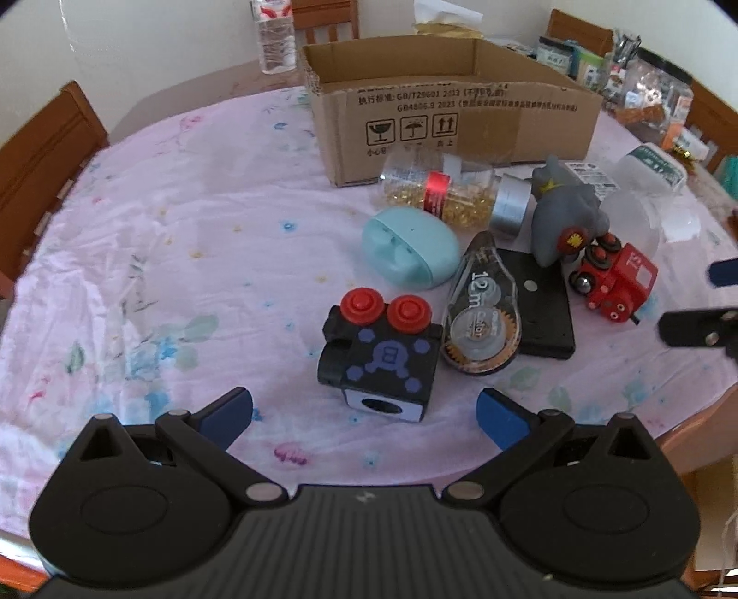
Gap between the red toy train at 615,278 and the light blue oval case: 67 mm
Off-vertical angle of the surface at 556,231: 20 degrees
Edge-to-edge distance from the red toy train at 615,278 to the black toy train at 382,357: 90 mm
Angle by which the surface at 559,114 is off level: 89 degrees
